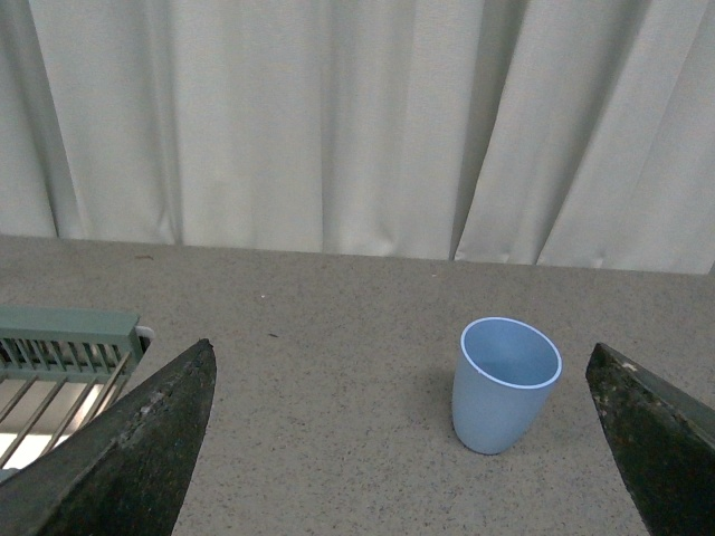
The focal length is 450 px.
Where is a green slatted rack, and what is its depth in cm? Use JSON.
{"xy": [67, 341], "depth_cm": 49.0}
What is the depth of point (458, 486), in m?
0.368
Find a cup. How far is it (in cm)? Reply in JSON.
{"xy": [505, 386], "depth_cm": 32.5}
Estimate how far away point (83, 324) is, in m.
0.495
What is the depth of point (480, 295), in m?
0.599
